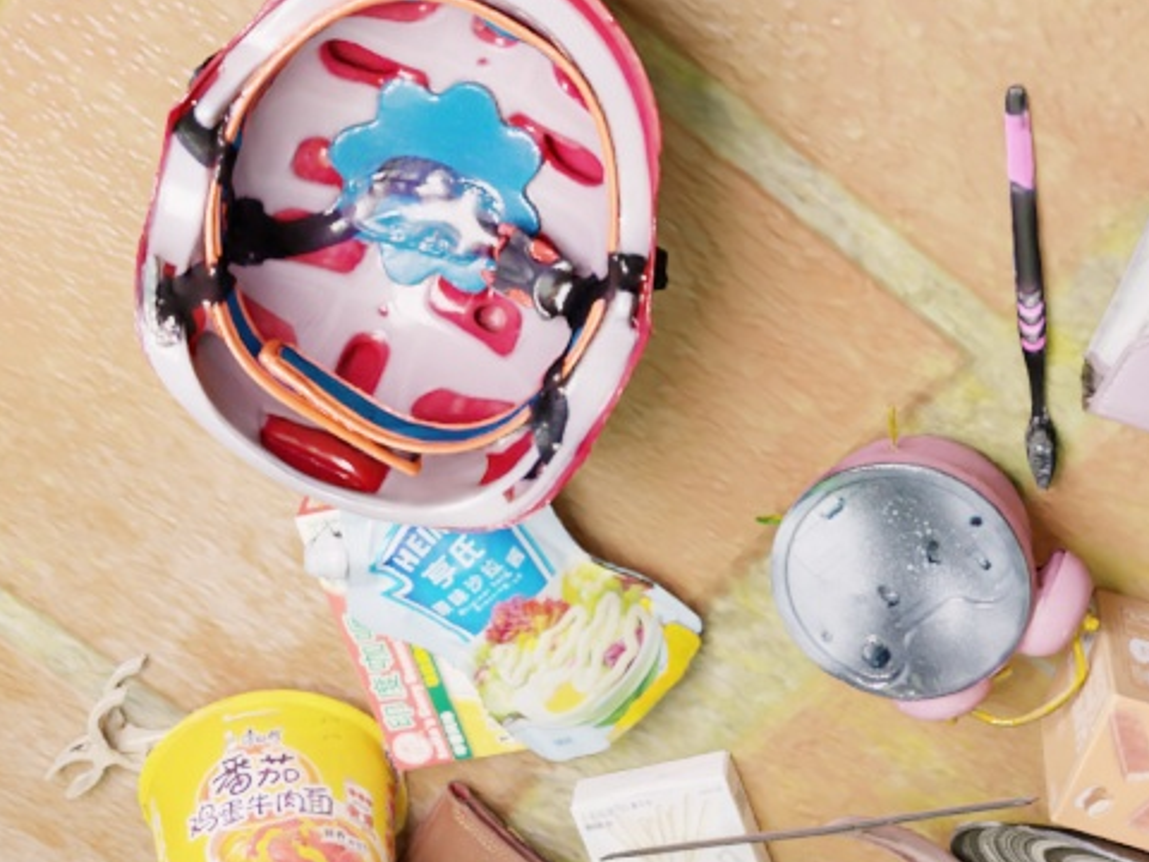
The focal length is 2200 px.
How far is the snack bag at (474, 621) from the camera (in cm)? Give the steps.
Opposite edges: (341, 621), (703, 623)
Physical span ≈ 17.1 cm
Span in pixels = √((703 − 341)² + (623 − 621)²) = 362 px
Depth = focal length × physical span ÷ span in pixels = 2200 × 17.1 ÷ 362 = 103.9 cm
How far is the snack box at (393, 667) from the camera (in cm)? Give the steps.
Opposite edges: (301, 503), (483, 759)
Physical span ≈ 15.6 cm
Span in pixels = √((483 − 301)² + (759 − 503)²) = 314 px
Depth = focal length × physical span ÷ span in pixels = 2200 × 15.6 ÷ 314 = 109.3 cm
